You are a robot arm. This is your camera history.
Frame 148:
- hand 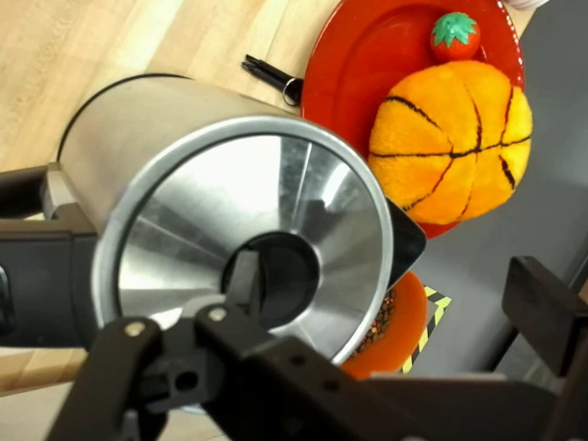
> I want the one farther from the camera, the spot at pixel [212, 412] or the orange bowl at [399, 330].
The orange bowl at [399, 330].
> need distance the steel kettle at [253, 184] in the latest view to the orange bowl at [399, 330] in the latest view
349 mm.
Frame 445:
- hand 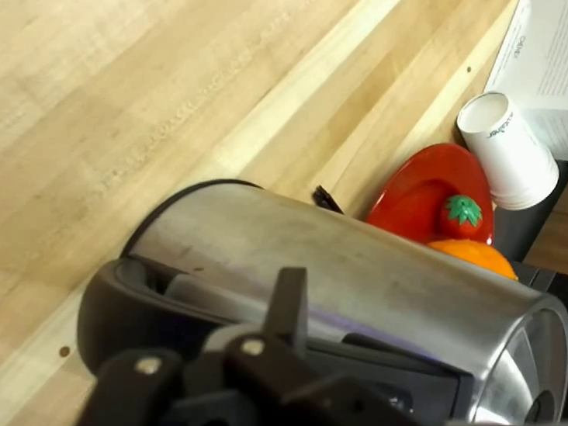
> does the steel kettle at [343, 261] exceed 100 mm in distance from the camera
Yes.
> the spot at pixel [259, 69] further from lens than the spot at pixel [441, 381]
Yes.
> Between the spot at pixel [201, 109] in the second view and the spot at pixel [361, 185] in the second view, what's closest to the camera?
The spot at pixel [201, 109] in the second view.
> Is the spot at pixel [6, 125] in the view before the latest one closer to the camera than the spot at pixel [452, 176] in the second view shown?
Yes.
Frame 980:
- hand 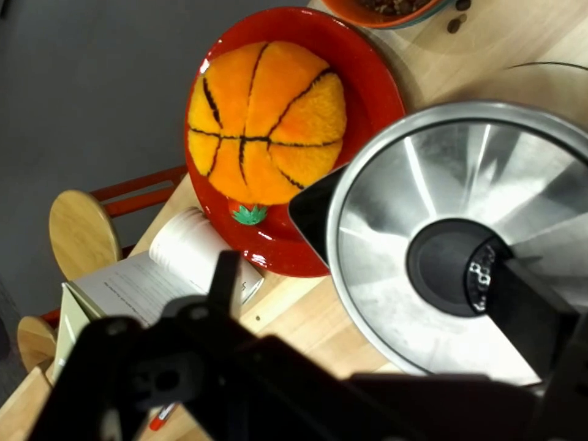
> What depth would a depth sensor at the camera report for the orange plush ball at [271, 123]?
348 mm.
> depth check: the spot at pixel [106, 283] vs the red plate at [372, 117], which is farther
The spot at pixel [106, 283].
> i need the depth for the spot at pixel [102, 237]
1268 mm.
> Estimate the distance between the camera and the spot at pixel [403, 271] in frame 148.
212 mm.
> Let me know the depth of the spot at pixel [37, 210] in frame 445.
309 mm.
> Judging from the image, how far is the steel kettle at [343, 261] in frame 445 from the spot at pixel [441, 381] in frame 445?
87 mm.
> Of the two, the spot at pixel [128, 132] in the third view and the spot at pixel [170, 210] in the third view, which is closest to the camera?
The spot at pixel [170, 210] in the third view.
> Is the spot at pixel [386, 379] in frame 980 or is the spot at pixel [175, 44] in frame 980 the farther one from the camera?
The spot at pixel [175, 44] in frame 980.
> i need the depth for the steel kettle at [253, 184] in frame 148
157 mm.
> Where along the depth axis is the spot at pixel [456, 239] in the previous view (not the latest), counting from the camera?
549 mm.
